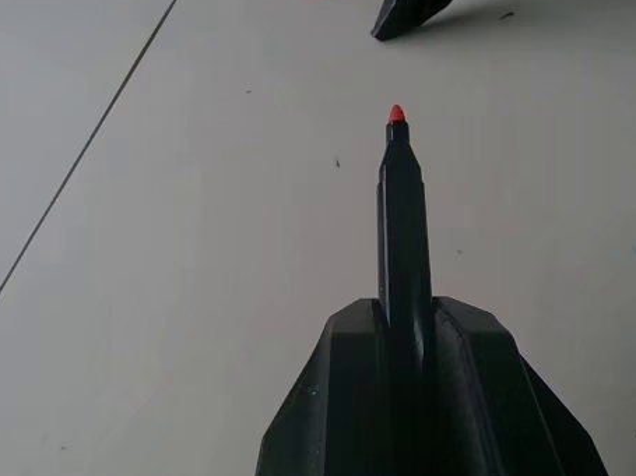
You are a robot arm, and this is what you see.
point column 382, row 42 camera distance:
8.8 inches
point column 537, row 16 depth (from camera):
8.4 inches
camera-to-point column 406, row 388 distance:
3.1 inches
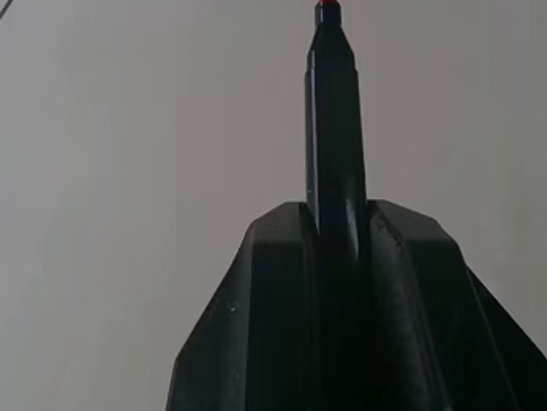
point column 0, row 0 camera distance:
9.5 inches
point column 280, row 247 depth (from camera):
3.0 inches
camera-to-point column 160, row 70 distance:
8.2 inches
